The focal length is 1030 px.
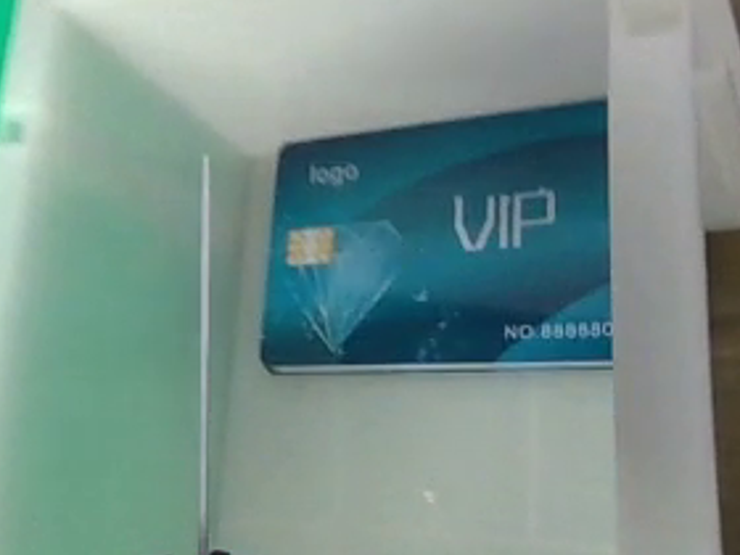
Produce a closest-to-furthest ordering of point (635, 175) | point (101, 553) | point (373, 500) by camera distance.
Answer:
point (635, 175) → point (101, 553) → point (373, 500)

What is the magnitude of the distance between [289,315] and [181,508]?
0.156 feet

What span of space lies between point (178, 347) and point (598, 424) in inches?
3.34

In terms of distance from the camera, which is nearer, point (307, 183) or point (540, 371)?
point (540, 371)

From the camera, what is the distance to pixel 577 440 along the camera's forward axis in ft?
0.665

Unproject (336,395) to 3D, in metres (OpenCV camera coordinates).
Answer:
(-0.008, 0.025, 0.225)

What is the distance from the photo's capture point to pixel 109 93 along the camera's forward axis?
0.668 feet

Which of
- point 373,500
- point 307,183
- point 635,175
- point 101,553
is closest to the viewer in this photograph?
point 635,175

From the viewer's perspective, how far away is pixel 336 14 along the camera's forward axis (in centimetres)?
19.3

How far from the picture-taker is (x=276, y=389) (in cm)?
23.2

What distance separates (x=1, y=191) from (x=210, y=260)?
0.062m

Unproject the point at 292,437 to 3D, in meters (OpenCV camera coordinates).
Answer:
(-0.017, 0.035, 0.227)

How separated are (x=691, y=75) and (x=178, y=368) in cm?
12.2

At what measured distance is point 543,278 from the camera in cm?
20.8

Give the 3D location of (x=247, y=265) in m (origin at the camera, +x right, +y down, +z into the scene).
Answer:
(-0.029, -0.003, 0.241)

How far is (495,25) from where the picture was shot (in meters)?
0.197

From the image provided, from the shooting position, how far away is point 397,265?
0.723 feet

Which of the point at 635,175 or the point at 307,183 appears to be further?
the point at 307,183

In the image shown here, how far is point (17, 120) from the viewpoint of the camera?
18.5 cm

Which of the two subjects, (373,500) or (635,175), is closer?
(635,175)

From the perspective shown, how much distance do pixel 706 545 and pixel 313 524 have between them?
0.365ft

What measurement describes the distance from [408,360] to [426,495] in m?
0.027

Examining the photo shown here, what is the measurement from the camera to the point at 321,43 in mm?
203
